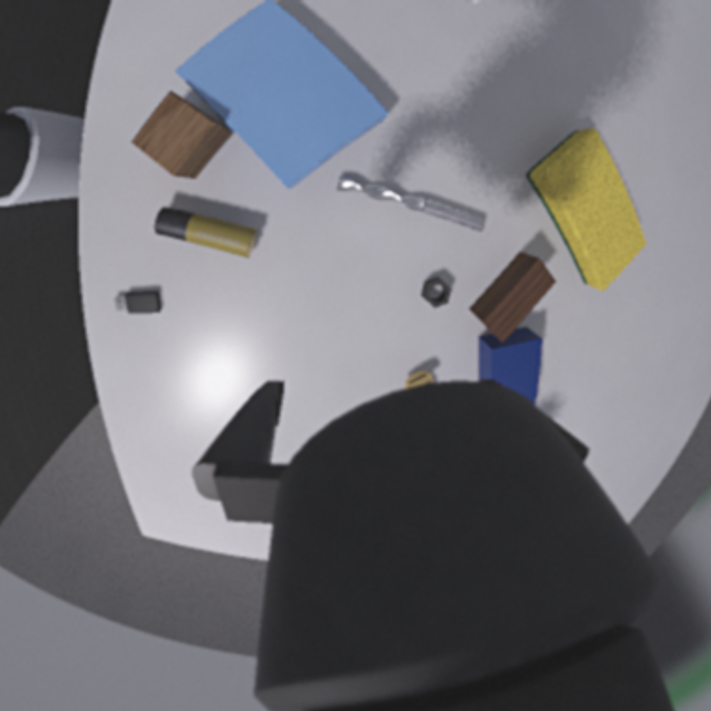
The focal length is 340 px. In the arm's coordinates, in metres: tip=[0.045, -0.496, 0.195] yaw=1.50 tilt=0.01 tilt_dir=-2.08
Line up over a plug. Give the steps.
Plug: at (140, 302)
Spot straight below the gripper: (359, 302)
Error right in the picture ≈ -0.169 m
Error up in the picture ≈ 0.006 m
Picture right, in the arm's axes = (cos(yaw), sin(yaw)) = (cos(1.50), sin(1.50)) = (0.071, 0.997)
Picture up, in the arm's axes = (-sin(yaw), cos(yaw)) = (-0.997, 0.071)
Move = error right * picture right + error up * picture up = -0.169 * (0.071, 0.997) + 0.006 * (-0.997, 0.071) = (-0.018, -0.168) m
New position = tip + move = (0.045, -0.496) + (-0.018, -0.168) = (0.027, -0.664) m
Distance to move = sqrt((-0.018)^2 + (-0.168)^2) = 0.169 m
Lined up before moving (within 0.02 m)? 0.169 >= 0.02, so no
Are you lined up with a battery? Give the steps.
Battery: at (206, 231)
Spot straight below the gripper: (359, 302)
Error right in the picture ≈ -0.102 m
Error up in the picture ≈ 0.057 m
Picture right, in the arm's axes = (cos(yaw), sin(yaw)) = (cos(1.50), sin(1.50)) = (0.071, 0.997)
Picture up, in the arm's axes = (-sin(yaw), cos(yaw)) = (-0.997, 0.071)
Move = error right * picture right + error up * picture up = -0.102 * (0.071, 0.997) + 0.057 * (-0.997, 0.071) = (-0.064, -0.098) m
New position = tip + move = (0.045, -0.496) + (-0.064, -0.098) = (-0.019, -0.594) m
Distance to move = sqrt((-0.064)^2 + (-0.098)^2) = 0.117 m
Lined up (within 0.02 m)? 0.117 >= 0.02, so no
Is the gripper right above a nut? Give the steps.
Nut: at (442, 297)
Spot straight below the gripper: (359, 302)
Error right in the picture ≈ 0.061 m
Error up in the picture ≈ 0.008 m
Picture right, in the arm's axes = (cos(yaw), sin(yaw)) = (cos(1.50), sin(1.50)) = (0.071, 0.997)
Picture up, in the arm's axes = (-sin(yaw), cos(yaw)) = (-0.997, 0.071)
Move = error right * picture right + error up * picture up = 0.061 * (0.071, 0.997) + 0.008 * (-0.997, 0.071) = (-0.004, 0.061) m
New position = tip + move = (0.045, -0.496) + (-0.004, 0.061) = (0.041, -0.435) m
Distance to move = sqrt((-0.004)^2 + 0.061^2) = 0.061 m
Lined up (within 0.02 m)? 0.061 >= 0.02, so no
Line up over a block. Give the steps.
Block: at (513, 295)
Spot straight below the gripper: (359, 302)
Error right in the picture ≈ 0.106 m
Error up in the picture ≈ 0.020 m
Picture right, in the arm's axes = (cos(yaw), sin(yaw)) = (cos(1.50), sin(1.50)) = (0.071, 0.997)
Picture up, in the arm's axes = (-sin(yaw), cos(yaw)) = (-0.997, 0.071)
Move = error right * picture right + error up * picture up = 0.106 * (0.071, 0.997) + 0.020 * (-0.997, 0.071) = (-0.012, 0.107) m
New position = tip + move = (0.045, -0.496) + (-0.012, 0.107) = (0.033, -0.389) m
Distance to move = sqrt((-0.012)^2 + 0.107^2) = 0.108 m
Lined up before moving (within 0.02 m)? 0.108 >= 0.02, so no
